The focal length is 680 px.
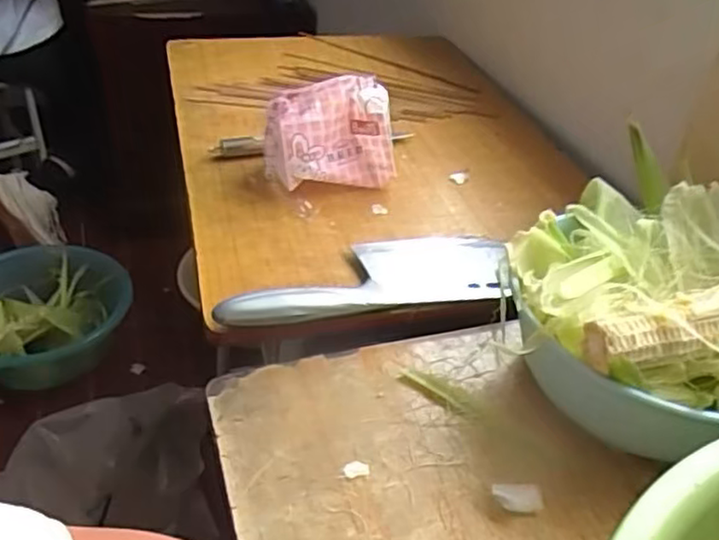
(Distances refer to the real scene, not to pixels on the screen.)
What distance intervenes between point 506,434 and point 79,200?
1.05 metres

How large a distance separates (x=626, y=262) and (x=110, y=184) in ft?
3.47

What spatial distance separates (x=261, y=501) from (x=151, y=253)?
101.6cm

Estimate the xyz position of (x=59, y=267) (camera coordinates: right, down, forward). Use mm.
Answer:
(-502, -3, 1143)

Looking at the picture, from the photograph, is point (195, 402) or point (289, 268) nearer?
point (289, 268)

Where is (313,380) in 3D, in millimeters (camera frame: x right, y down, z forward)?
(-30, 72, 438)

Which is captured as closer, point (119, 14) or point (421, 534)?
point (421, 534)

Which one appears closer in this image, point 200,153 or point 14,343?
point 200,153

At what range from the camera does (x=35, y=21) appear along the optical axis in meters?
0.97

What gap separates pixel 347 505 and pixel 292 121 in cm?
28.8

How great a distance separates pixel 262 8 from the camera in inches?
42.73

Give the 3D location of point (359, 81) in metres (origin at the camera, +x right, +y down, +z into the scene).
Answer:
(0.000, -0.146, 0.533)

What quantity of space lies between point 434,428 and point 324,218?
0.668 ft

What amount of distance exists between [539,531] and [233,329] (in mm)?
222

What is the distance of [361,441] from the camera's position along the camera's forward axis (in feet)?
1.32

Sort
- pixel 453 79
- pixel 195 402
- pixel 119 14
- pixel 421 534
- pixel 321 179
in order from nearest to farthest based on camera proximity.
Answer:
pixel 421 534, pixel 321 179, pixel 453 79, pixel 119 14, pixel 195 402

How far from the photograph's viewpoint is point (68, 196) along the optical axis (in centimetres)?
124.0

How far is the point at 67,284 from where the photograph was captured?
113.9cm

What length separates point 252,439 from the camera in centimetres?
39.6

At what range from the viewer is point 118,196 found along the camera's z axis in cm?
126.7

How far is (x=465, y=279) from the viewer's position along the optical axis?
1.643 feet

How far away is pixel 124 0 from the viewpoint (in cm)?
98.2

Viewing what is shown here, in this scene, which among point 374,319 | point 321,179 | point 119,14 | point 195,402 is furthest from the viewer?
point 195,402
